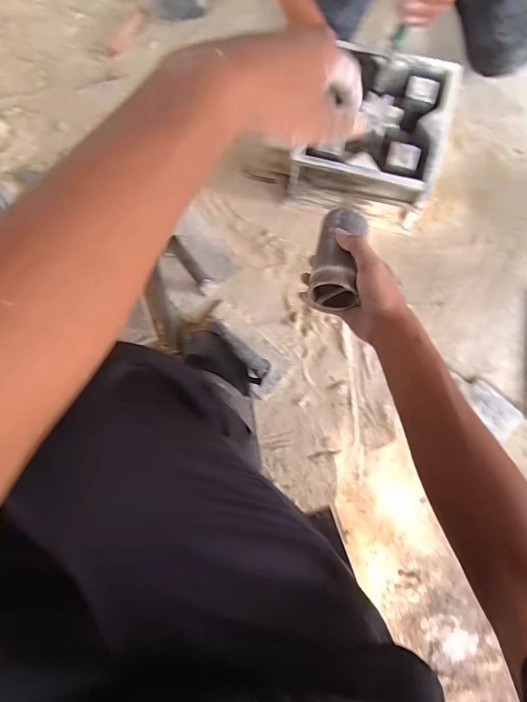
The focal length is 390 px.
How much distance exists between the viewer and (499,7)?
0.679 metres

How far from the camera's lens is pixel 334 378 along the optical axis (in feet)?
2.300

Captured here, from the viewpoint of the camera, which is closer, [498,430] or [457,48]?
[498,430]

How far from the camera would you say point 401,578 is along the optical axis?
0.659m

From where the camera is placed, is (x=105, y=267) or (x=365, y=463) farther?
(x=365, y=463)

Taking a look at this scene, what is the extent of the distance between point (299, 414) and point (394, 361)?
0.307 meters

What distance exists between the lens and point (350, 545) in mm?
671

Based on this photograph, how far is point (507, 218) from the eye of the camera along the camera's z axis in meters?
0.716

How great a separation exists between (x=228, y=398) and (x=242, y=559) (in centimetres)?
37.8

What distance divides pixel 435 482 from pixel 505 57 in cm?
77.2

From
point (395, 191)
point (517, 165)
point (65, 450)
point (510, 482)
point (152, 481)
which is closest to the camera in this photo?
point (65, 450)

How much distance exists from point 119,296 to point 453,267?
67.1 centimetres

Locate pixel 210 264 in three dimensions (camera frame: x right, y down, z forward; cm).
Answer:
(-9.7, -15.9, 72.9)

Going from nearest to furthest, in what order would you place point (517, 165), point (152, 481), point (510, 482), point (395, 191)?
1. point (152, 481)
2. point (510, 482)
3. point (395, 191)
4. point (517, 165)

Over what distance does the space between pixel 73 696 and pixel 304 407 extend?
48.5cm

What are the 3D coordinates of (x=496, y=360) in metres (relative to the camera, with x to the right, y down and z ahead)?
(0.406, 0.016, 0.688)

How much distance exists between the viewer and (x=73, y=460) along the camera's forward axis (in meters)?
0.218

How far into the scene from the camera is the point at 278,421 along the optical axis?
2.294ft

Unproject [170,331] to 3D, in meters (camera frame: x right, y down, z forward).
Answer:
(-0.170, -0.036, 0.719)

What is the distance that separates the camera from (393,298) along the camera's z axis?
40.8cm

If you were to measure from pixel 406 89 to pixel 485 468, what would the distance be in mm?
596

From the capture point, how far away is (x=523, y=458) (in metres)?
0.673
